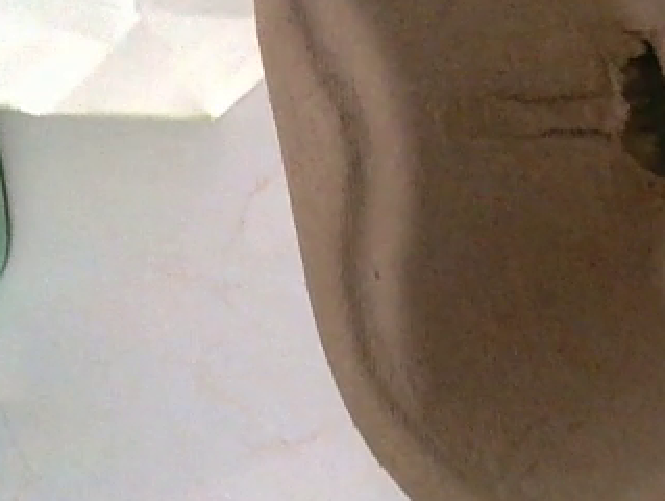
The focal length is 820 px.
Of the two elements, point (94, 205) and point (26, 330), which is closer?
point (94, 205)

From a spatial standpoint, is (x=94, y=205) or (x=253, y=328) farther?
(x=94, y=205)

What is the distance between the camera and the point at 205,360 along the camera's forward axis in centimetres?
26.5

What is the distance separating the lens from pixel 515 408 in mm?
84

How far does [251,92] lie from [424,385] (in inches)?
6.53

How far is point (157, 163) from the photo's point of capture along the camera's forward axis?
0.274m

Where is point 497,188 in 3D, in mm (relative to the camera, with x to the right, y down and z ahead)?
(19, -7, 92)

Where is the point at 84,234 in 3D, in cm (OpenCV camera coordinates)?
(-8.8, -0.5, 31.1)

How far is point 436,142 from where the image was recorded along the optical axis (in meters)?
0.089

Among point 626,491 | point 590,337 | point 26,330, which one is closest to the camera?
point 626,491

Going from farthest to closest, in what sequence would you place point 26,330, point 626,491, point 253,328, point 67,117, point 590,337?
point 26,330 > point 67,117 > point 253,328 > point 590,337 > point 626,491

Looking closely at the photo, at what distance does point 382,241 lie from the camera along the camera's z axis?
89 mm

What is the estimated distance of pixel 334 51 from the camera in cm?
9.2

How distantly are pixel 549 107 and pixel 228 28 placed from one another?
0.380 feet

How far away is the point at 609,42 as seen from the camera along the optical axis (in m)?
0.101

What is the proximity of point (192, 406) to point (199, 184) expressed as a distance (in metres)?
0.072

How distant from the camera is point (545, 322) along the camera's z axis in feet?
0.298

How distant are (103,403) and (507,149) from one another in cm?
25.4

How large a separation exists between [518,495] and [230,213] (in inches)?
7.15

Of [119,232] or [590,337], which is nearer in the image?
[590,337]

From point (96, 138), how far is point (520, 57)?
0.228 metres

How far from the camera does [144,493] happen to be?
299 millimetres

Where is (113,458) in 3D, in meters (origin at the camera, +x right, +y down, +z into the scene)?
(-0.080, 0.077, 0.312)
